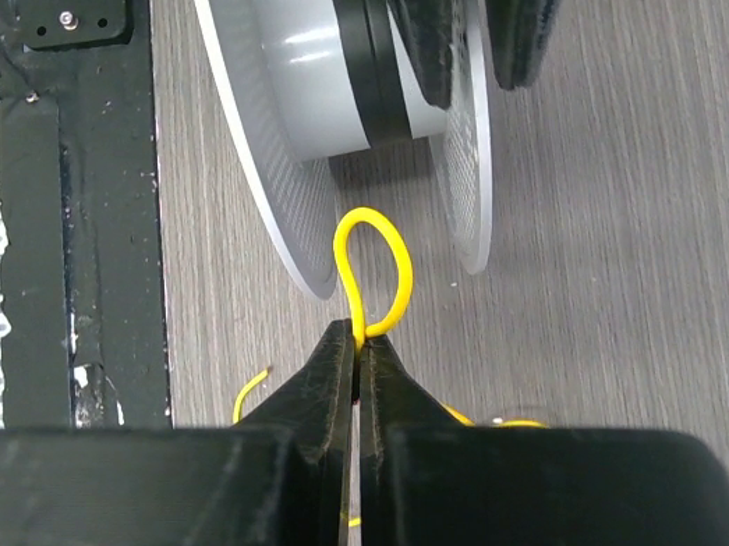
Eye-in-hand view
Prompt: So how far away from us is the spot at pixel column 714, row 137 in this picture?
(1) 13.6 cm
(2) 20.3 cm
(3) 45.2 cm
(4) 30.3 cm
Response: (4)

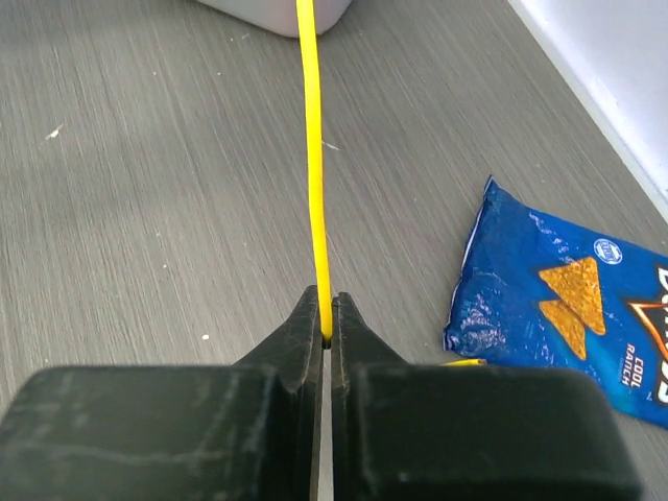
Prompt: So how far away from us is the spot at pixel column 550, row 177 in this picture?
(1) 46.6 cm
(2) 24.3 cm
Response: (1)

